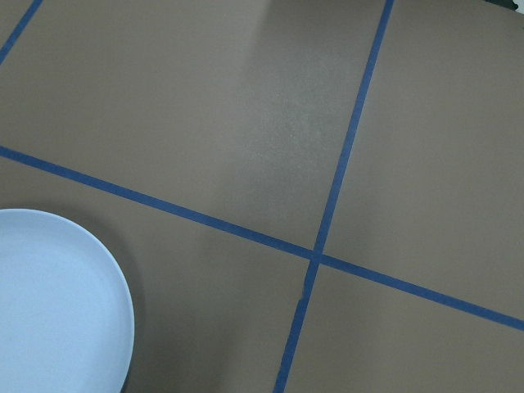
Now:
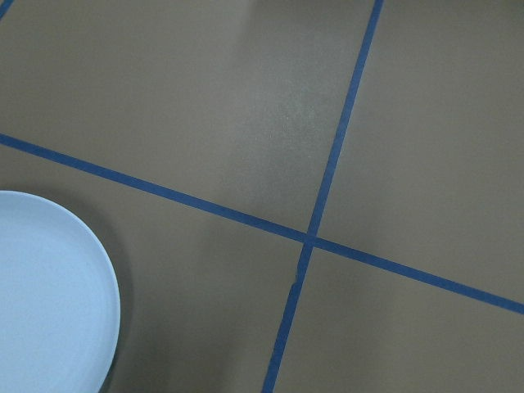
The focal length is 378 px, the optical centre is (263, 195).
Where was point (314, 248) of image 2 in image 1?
[321, 265]
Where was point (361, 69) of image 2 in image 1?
[366, 89]
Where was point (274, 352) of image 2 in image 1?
[281, 366]
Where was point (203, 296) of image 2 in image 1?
[213, 311]
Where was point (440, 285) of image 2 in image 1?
[441, 301]
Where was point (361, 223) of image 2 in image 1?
[365, 241]
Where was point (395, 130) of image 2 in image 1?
[399, 149]
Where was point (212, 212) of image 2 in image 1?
[221, 229]
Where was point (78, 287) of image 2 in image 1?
[93, 302]
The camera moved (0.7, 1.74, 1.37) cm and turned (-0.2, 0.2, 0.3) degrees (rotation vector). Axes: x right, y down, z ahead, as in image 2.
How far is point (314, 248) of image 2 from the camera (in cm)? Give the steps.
In image 1: (321, 265)
Lens distortion: small
Corrected for the turn = (321, 265) rotated by (0.2, -0.2, -0.3) degrees = (320, 263)
Shift in y = 263 - 248 = 15 px
Pixels from centre = 263 - 195 = 68 px
Depth = (focal length * move down - pixels from centre * move ahead) / shift = (378 * 1.74 - 68 * 1.37) / 15 = (657.72 - 93.16) / 15 = 564.56 / 15 = 37.6 cm
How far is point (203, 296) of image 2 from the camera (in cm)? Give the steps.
In image 1: (213, 311)
Lens distortion: small
Corrected for the turn = (213, 311) rotated by (0.2, -0.2, -0.3) degrees = (212, 310)
Shift in y = 310 - 296 = 14 px
Pixels from centre = 310 - 195 = 115 px
Depth = (focal length * move down - pixels from centre * move ahead) / shift = (378 * 1.74 - 115 * 1.37) / 14 = (657.72 - 157.55) / 14 = 500.17 / 14 = 35.7 cm
